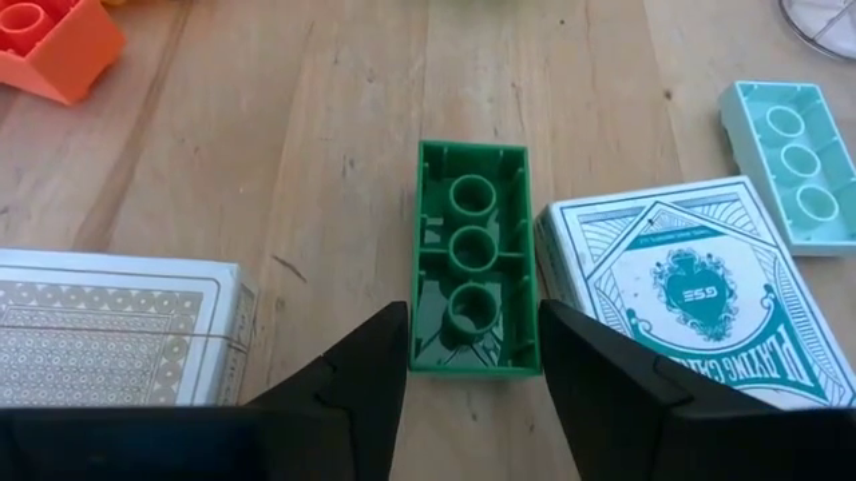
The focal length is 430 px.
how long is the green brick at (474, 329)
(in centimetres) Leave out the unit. 6.3
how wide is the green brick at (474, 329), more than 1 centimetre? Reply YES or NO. YES
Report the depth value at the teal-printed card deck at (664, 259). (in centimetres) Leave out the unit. 11.8
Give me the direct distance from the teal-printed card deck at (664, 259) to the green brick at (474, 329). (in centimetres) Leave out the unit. 5.6
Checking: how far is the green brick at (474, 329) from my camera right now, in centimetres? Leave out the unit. 11.2
